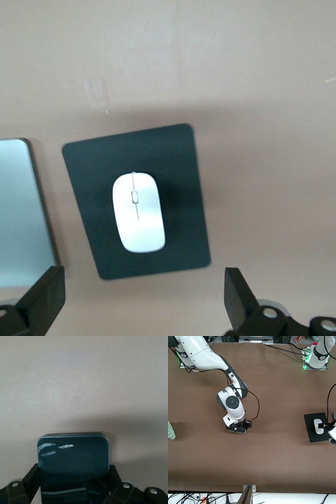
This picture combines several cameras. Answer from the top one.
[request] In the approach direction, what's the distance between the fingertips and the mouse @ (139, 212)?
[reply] 19.0cm
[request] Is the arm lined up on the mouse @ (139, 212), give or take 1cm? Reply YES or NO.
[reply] NO
